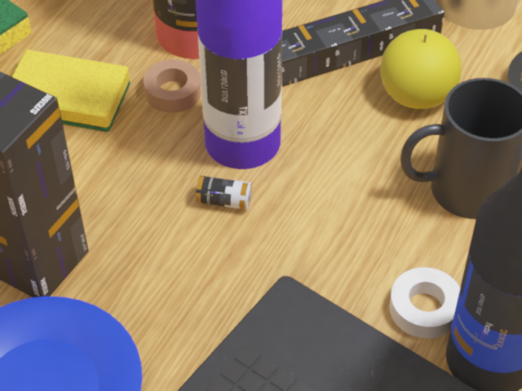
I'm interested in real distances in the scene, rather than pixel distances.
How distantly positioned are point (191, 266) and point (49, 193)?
0.535 feet

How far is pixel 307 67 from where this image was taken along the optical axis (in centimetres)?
118.7

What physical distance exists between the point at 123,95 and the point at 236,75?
0.198 m

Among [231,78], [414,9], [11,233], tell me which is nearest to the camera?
[11,233]

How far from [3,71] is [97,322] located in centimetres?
34.7

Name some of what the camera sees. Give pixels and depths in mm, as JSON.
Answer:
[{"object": "sponge", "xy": [77, 87], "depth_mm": 1161}, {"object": "mug", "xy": [467, 154], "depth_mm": 1019}]

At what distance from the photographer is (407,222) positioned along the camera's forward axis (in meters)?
1.082

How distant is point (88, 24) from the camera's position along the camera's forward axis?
4.125 feet

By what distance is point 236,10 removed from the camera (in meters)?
0.973

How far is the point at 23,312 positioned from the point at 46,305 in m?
0.021

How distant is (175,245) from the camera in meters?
1.067

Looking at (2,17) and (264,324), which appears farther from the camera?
(2,17)

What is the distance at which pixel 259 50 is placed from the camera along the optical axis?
39.61 inches

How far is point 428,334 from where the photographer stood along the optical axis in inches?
39.25

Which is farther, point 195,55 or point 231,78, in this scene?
point 195,55

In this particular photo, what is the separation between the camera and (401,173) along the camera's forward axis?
1121mm

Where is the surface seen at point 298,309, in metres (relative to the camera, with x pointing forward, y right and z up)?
(1.008, 0.033, -0.100)

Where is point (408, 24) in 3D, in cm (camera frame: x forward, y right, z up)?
(120.2, 15.4, 18.0)
